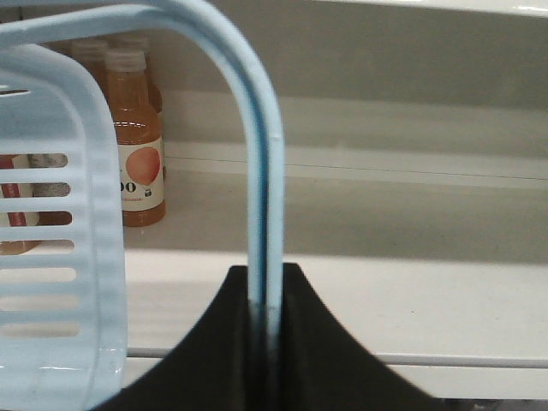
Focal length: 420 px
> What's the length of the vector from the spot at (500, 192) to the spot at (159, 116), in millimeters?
Looks like 500 millimeters.
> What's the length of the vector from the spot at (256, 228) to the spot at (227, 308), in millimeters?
Looks like 23 millimeters.
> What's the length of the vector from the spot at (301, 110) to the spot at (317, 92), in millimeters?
Looks like 34 millimeters.
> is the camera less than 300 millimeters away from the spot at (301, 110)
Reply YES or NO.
NO
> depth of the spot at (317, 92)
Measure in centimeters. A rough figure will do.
The depth is 60 centimeters.
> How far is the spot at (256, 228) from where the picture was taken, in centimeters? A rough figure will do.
That's 11 centimeters.
